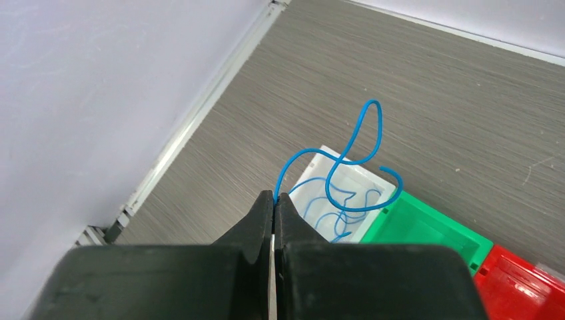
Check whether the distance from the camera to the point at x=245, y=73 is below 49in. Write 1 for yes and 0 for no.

1

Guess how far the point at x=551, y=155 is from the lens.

15.5in

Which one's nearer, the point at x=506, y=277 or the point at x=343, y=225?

the point at x=506, y=277

